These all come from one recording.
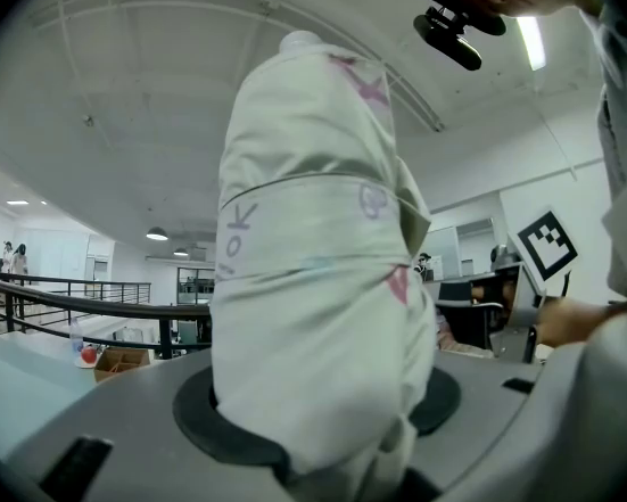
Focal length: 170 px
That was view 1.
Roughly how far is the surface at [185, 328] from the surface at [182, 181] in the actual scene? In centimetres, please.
That's roughly 620 cm.
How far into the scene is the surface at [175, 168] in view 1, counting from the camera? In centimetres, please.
293 cm from the camera.
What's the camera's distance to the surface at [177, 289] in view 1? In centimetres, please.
Maybe 582 cm.
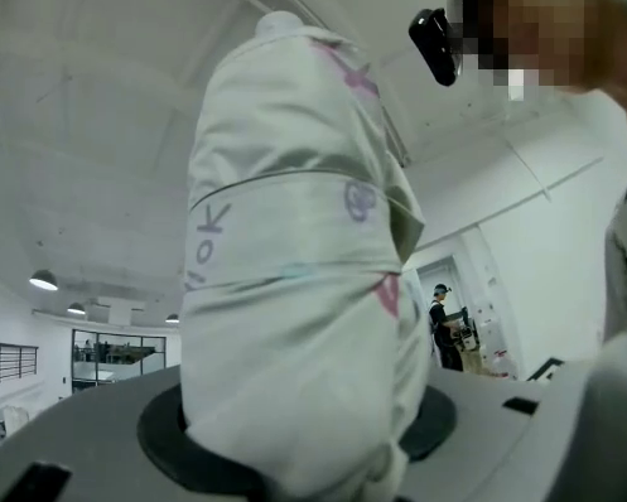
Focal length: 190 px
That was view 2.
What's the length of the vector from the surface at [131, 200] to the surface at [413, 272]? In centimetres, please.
I'd say 588 cm.
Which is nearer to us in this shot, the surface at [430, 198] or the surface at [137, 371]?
It looks like the surface at [430, 198] is nearer.
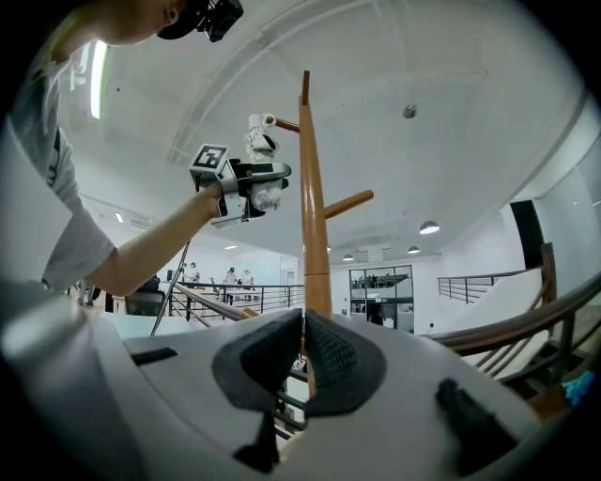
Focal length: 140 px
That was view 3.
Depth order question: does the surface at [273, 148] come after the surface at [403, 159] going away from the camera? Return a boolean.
False
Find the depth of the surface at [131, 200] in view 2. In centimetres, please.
Its depth is about 223 cm.
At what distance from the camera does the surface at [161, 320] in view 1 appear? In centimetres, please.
Its depth is about 77 cm.
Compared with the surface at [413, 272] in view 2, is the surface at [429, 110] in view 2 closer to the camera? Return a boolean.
True
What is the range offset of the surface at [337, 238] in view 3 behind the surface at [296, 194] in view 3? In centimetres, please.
That's about 204 cm.
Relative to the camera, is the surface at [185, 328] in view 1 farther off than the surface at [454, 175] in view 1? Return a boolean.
True
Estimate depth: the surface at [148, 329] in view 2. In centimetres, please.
Somewhere near 488 cm.
